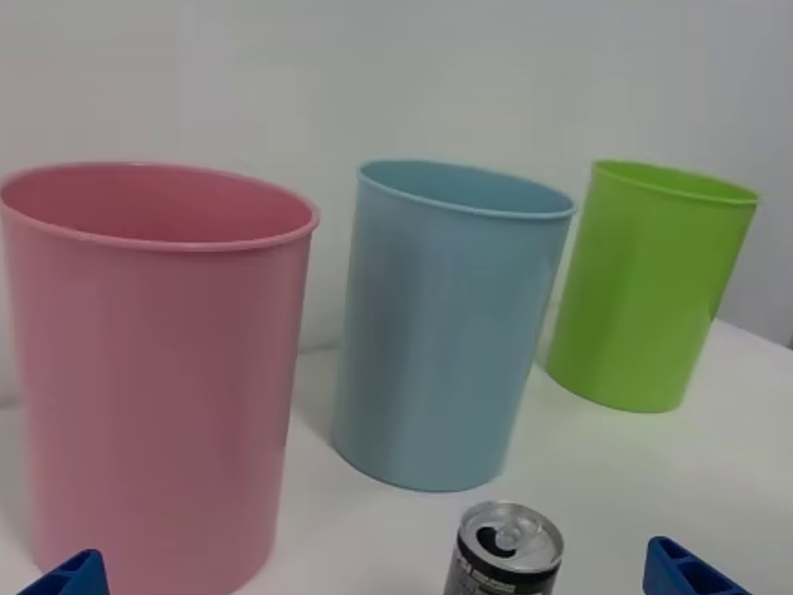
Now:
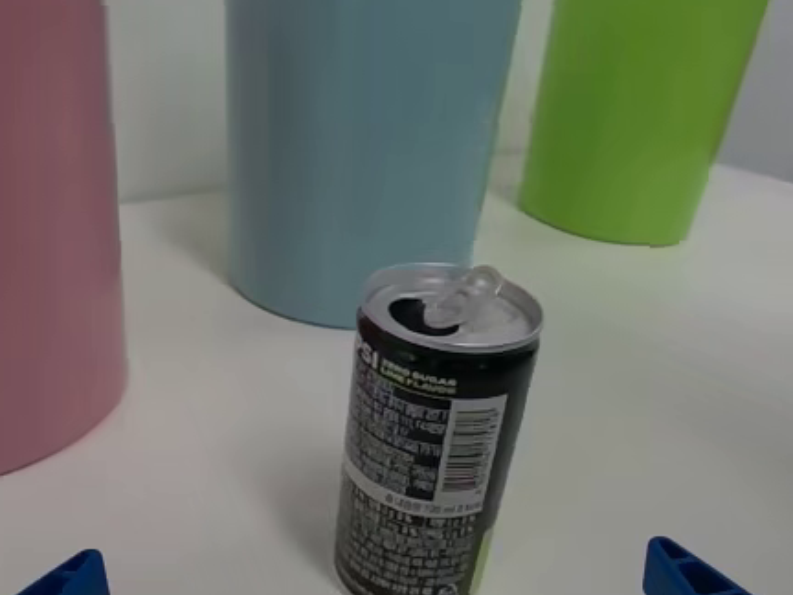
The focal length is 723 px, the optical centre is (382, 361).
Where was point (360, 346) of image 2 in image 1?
[459, 557]
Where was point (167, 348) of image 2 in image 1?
[297, 503]
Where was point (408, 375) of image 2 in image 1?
[488, 580]
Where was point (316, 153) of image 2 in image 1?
[410, 376]
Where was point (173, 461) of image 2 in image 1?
out of view
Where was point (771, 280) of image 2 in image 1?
[746, 448]
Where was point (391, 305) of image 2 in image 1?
[477, 532]
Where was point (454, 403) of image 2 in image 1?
out of view
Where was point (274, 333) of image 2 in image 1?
[370, 492]
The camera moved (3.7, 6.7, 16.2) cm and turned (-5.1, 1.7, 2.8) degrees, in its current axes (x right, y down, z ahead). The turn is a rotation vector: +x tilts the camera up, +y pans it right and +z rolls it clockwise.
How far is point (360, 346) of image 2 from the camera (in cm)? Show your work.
Same point in image 1: (459, 557)
Lens distortion: small
Corrected for the turn = (459, 557) rotated by (5.1, -1.7, -2.8) degrees = (444, 486)
Parallax in y = 486 − 346 = 140 px
Pixels from centre = 486 − 361 = 125 px
Depth = (focal length × move down − pixels from centre × move ahead) / parallax = (723 × 6.7 − 125 × 16.2) / 140 = (4844.1 − 2025) / 140 = 2819.1 / 140 = 20.1 cm
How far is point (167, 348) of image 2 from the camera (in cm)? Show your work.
Same point in image 1: (297, 503)
Lens distortion: small
Corrected for the turn = (297, 503) rotated by (5.1, -1.7, -2.8) degrees = (282, 442)
Parallax in x = 282 − 167 = 115 px
Pixels from centre = 282 − 382 = -100 px
Depth = (focal length × move right − pixels from centre × move ahead) / parallax = (723 × 3.7 − (-100) × 16.2) / 115 = (2675.1 − (-1620)) / 115 = 4295.1 / 115 = 37.3 cm
